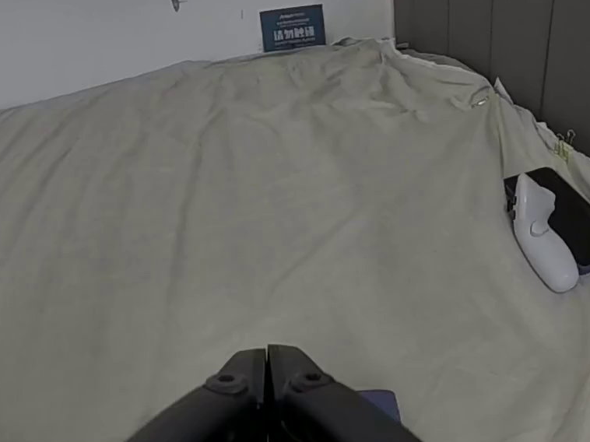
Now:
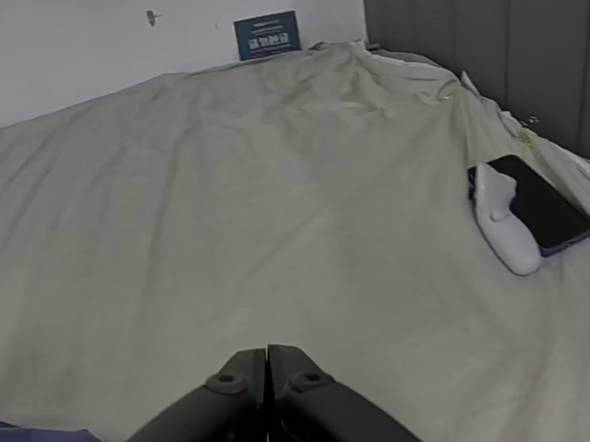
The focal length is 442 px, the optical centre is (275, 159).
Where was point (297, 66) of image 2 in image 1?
[324, 61]
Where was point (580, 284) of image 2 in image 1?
out of view
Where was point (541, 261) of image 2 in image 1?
[578, 279]
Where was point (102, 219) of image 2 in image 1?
[123, 209]
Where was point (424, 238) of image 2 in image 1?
[462, 248]
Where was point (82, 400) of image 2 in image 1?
[103, 403]
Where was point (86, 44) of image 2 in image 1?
[108, 26]
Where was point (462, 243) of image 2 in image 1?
[500, 255]
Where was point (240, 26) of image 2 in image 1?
[266, 17]
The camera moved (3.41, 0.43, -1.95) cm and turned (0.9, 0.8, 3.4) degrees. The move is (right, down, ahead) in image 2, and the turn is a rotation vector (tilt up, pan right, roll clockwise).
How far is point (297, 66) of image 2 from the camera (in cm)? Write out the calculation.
Match in image 1: (324, 61)
Lens distortion: small
With the camera's turn undone = (324, 61) rotated by (-0.9, -0.8, -3.4) degrees = (312, 66)
Parallax in x = 312 - 297 = 15 px
Pixels from centre = 312 - 275 = 37 px
Depth = (focal length * move right - pixels from centre * move ahead) / parallax = (442 * 3.41 - 37 * (-1.95)) / 15 = (1507.22 - (-72.15)) / 15 = 1579.37 / 15 = 105.3 cm
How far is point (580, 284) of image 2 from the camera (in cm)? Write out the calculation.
Match in image 1: out of view, so can't triangulate
Estimated depth ≈ 33.6 cm
